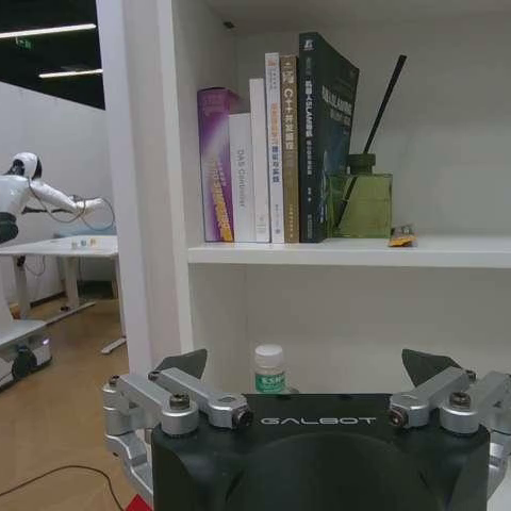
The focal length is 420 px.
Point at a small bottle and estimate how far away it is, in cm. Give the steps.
Location: (268, 356)
Endpoints: (254, 368), (284, 368)
Span in the image = 284 − 254 = 30 px
True span ≈ 4.0 cm
Depth = focal length × true span / span in the image = 420 × 4.0 / 30 = 56.0 cm
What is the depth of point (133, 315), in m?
0.836
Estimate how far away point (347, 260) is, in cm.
49.1
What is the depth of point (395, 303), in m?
0.728
